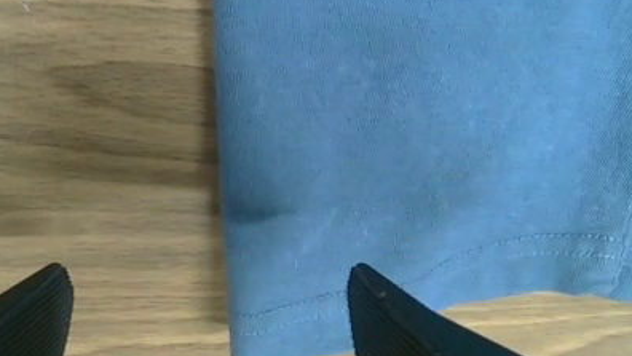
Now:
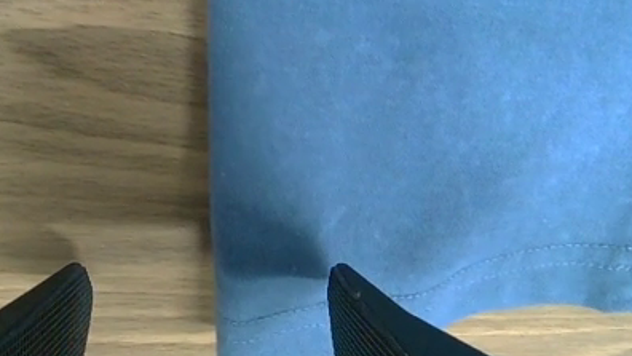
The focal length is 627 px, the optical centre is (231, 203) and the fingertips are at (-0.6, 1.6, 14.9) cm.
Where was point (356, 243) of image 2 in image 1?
[348, 240]
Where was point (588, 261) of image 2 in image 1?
[554, 249]
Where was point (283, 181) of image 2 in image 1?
[283, 187]
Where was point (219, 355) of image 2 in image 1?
[232, 349]
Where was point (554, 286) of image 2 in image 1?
[526, 274]
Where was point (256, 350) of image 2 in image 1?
[265, 341]
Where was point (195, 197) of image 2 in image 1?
[208, 206]
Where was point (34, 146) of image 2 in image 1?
[69, 165]
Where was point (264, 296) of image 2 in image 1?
[271, 290]
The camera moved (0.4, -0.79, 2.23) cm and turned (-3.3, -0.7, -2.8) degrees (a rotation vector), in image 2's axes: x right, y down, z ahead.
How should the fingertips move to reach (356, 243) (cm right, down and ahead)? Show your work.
Same point in image 1: (348, 240)
Lens distortion: small
With the camera's turn undone = (348, 240) rotated by (3.3, 0.7, 2.8) degrees = (355, 210)
Disparity in y = 210 − 243 = -33 px
Pixels from centre = 210 − 203 = 7 px
Depth = (focal length × move down − pixels from centre × move ahead) ÷ disparity = (627 × (-0.79) − 7 × 2.23) ÷ (-33) = (-495.33 − 15.61) ÷ (-33) = -510.94 ÷ (-33) = 15.5 cm
Right of the camera = (x − centre x) × depth ÷ focal length = (356 − 231) × 15.5 ÷ 627 = 3.1 cm
Down from the camera = (y − centre y) × depth ÷ focal length = (243 − 203) × 15.5 ÷ 627 = 1.0 cm
From the fingertips = (right, down, depth) − fingertips = (3.1, 1.0, 15.5) − (-0.6, 1.6, 14.9) = (3.7, -0.6, 0.6) cm
Between the fingers? maybe
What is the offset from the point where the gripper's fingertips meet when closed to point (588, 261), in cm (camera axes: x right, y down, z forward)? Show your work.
Same point in image 1: (554, 249)
Lens distortion: small
With the camera's turn undone = (554, 249) rotated by (3.3, 0.7, 2.8) degrees = (561, 229)
Disparity in y = 229 − 261 = -32 px
Pixels from centre = 229 − 203 = 26 px
Depth = (focal length × move down − pixels from centre × move ahead) ÷ disparity = (627 × (-0.79) − 26 × 2.23) ÷ (-32) = (-495.33 − 57.98) ÷ (-32) = -553.31 ÷ (-32) = 17.3 cm
Right of the camera = (x − centre x) × depth ÷ focal length = (588 − 231) × 17.3 ÷ 627 = 9.9 cm
Down from the camera = (y − centre y) × depth ÷ focal length = (261 − 203) × 17.3 ÷ 627 = 1.6 cm
From the fingertips = (right, down, depth) − fingertips = (9.9, 1.6, 17.3) − (-0.6, 1.6, 14.9) = (10.5, 0.0, 2.4) cm
Between the fingers? no
